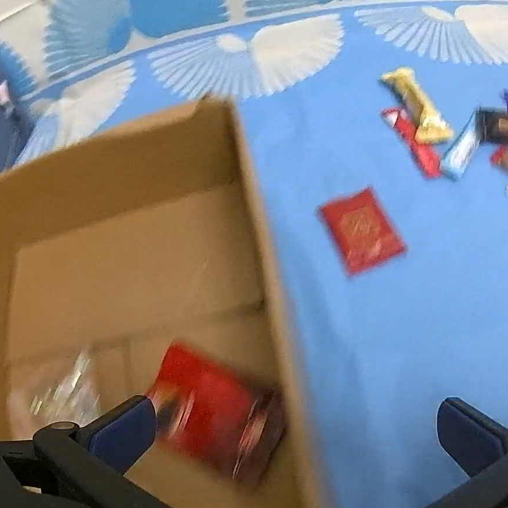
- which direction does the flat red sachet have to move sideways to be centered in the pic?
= left
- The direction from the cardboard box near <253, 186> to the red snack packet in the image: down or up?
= down
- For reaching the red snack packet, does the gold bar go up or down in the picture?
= down
